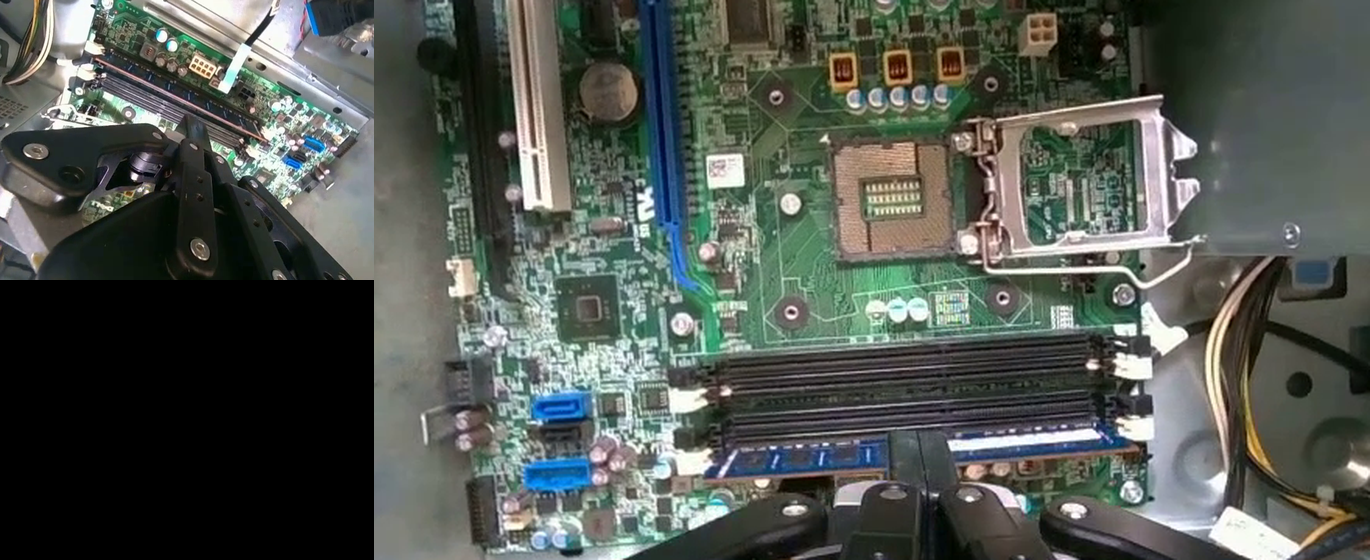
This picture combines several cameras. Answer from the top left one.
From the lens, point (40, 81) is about 8in away.
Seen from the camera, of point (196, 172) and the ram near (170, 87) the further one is the ram near (170, 87).
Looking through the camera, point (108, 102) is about 8in away.
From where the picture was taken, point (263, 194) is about 4in away.
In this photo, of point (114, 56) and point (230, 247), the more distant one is point (114, 56).
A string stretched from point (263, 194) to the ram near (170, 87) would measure 4in.
